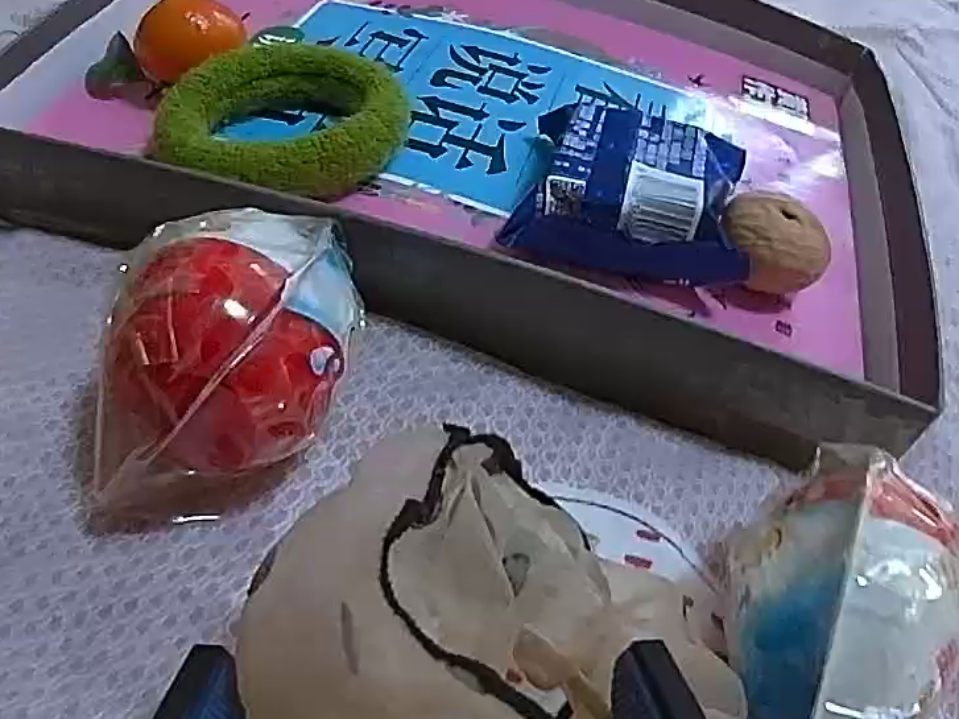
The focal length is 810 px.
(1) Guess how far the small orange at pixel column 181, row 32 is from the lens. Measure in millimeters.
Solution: 235
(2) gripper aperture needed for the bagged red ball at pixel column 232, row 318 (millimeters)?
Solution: 45
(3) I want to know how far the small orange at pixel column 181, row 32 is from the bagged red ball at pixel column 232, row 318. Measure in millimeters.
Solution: 159
